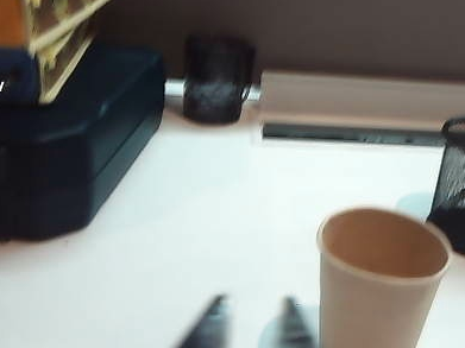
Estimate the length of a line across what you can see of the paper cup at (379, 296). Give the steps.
Physical span ~ 6.3 cm
Endpoints: (320, 296), (434, 296)
Apparent span = 434 - 320 = 114 px
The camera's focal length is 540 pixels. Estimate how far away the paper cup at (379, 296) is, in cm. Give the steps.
Distance from the camera = focal length * physical span / apparent span = 540 * 6.3 / 114 = 29.8 cm
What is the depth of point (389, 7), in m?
0.738
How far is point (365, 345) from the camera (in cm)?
29.7
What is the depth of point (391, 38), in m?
0.755
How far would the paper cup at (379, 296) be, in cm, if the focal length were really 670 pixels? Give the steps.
Distance from the camera = focal length * physical span / apparent span = 670 * 6.3 / 114 = 37.0 cm
